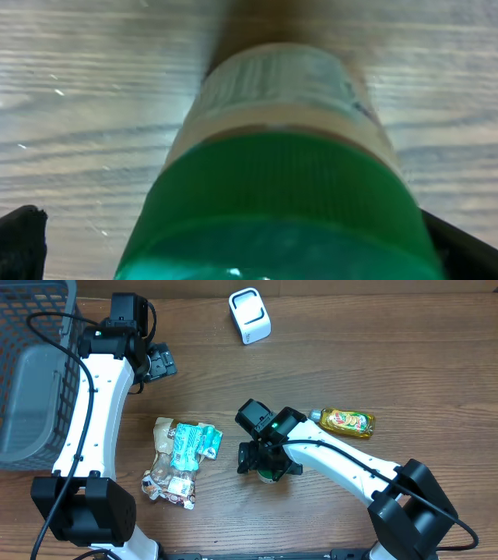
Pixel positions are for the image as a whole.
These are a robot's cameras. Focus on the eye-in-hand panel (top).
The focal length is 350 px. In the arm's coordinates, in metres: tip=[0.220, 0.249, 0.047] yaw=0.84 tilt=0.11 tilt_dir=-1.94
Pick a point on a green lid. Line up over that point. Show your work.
Green lid: at (284, 212)
Where the gripper would land: (247, 122)
Offset right in the picture ≈ 0.012 m
Offset up in the picture ≈ 0.031 m (measured in the arm's xy plane; from this camera angle, the point appears below the landing spot)
Picture right, in the arm's axes = (cos(yaw), sin(yaw)) = (cos(0.84), sin(0.84)) = (0.667, 0.745)
Picture up, in the arm's axes = (-sin(yaw), cos(yaw)) = (-0.745, 0.667)
Move = offset right · picture right + offset up · picture up = 0.012 · (0.667, 0.745) + 0.031 · (-0.745, 0.667) = (-0.015, 0.030) m
New position = tip + move = (0.220, 0.249) + (-0.015, 0.030) = (0.205, 0.279) m
Distance to move = √((-0.015)² + 0.030²) = 0.034 m
Lined up to begin with (within 0.02 m)? 0.034 ≥ 0.02, so no
